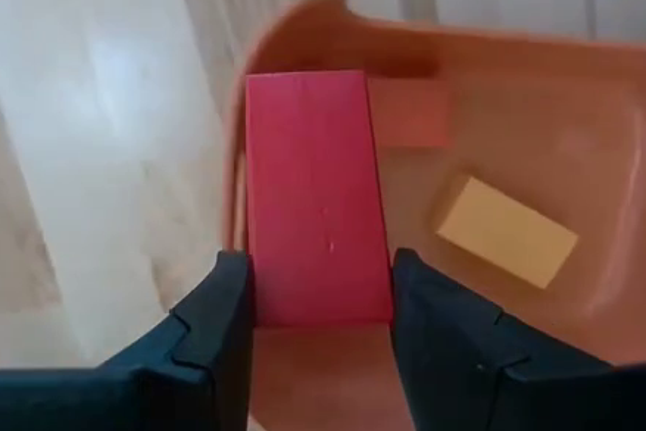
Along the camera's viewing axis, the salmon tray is 22.9 cm out.
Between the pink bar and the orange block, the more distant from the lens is the orange block.
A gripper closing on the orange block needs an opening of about 2.9 cm.
